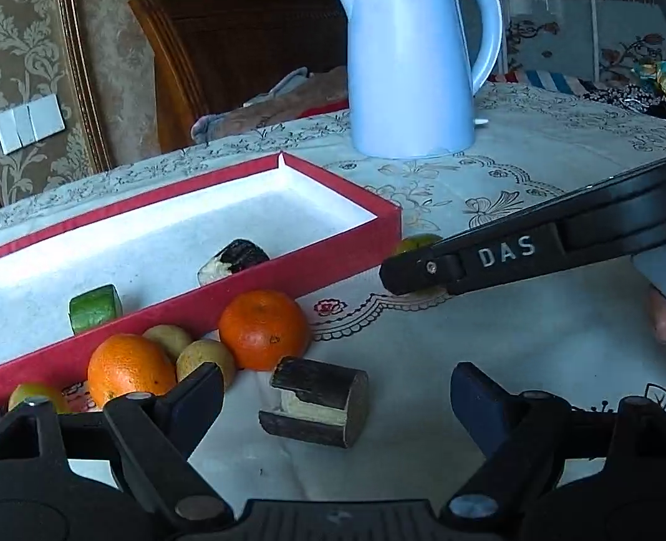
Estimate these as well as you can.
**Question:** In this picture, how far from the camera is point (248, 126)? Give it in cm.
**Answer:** Looks like 113 cm.

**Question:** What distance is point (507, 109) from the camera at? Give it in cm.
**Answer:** 67 cm or so.

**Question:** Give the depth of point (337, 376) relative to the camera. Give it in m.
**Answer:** It's roughly 0.18 m from the lens.

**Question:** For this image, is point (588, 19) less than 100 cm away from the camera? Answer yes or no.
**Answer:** no

